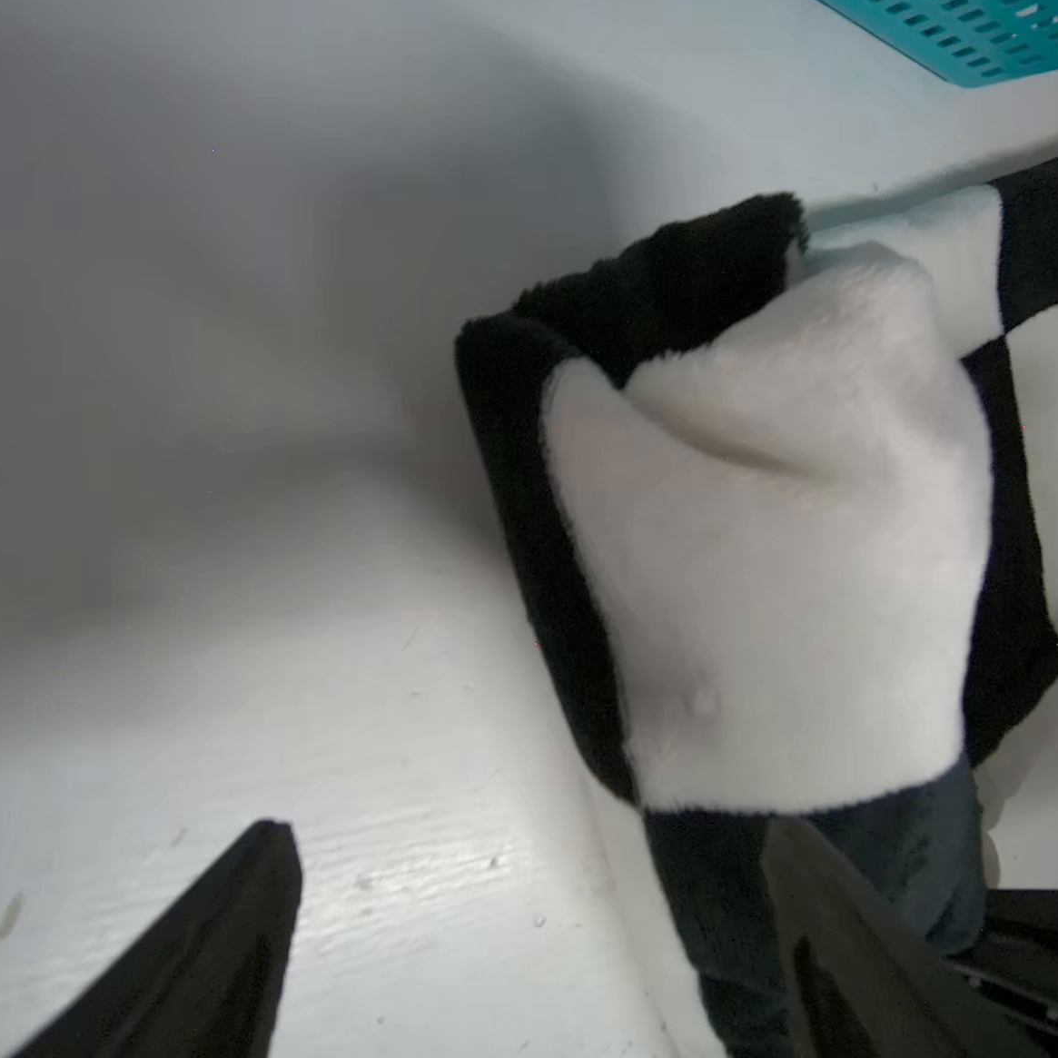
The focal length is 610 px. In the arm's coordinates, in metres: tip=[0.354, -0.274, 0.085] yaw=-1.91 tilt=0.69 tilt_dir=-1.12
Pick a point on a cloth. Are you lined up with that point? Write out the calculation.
Cloth: pixel (815, 609)
Spot straight below the gripper: (401, 712)
Offset right in the image ≈ 0.046 m
Offset up in the image ≈ 0.033 m
Image right, in the arm's axes = (cos(yaw), sin(yaw)) = (cos(-1.91), sin(-1.91)) = (-0.333, -0.943)
Image up, in the arm's axes = (-sin(yaw), cos(yaw)) = (0.943, -0.333)
Move = offset right * image right + offset up * image up = 0.046 * (-0.333, -0.943) + 0.033 * (0.943, -0.333) = (0.016, -0.054) m
New position = tip + move = (0.354, -0.274) + (0.016, -0.054) = (0.370, -0.328) m
Distance to move = sqrt(0.016^2 + (-0.054)^2) = 0.056 m
Lined up (within 0.02 m)? 0.056 >= 0.02, so no
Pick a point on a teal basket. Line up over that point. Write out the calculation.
Teal basket: pixel (992, 26)
Spot straight below the gripper: (401, 712)
Offset right in the image ≈ 0.203 m
Offset up in the image ≈ 0.211 m
Image right, in the arm's axes = (cos(yaw), sin(yaw)) = (cos(-1.91), sin(-1.91)) = (-0.333, -0.943)
Image up, in the arm's axes = (-sin(yaw), cos(yaw)) = (0.943, -0.333)
Move = offset right * image right + offset up * image up = 0.203 * (-0.333, -0.943) + 0.211 * (0.943, -0.333) = (0.131, -0.262) m
New position = tip + move = (0.354, -0.274) + (0.131, -0.262) = (0.485, -0.536) m
Distance to move = sqrt(0.131^2 + (-0.262)^2) = 0.293 m
Lined up already (within 0.02 m)? 0.293 >= 0.02, so no
